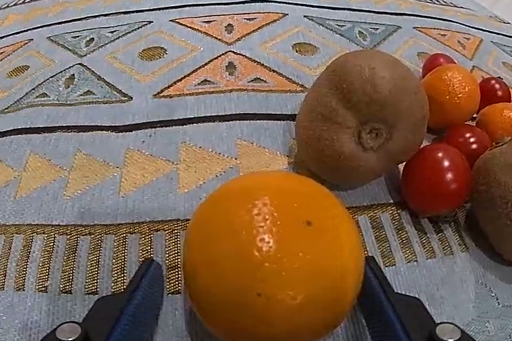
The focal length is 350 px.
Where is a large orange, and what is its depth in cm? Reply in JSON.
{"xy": [274, 251], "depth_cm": 8.3}
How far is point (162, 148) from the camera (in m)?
0.16
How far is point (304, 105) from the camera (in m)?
0.14
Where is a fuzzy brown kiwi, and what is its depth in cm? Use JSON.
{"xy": [365, 111], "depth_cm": 12.4}
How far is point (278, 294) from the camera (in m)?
0.08
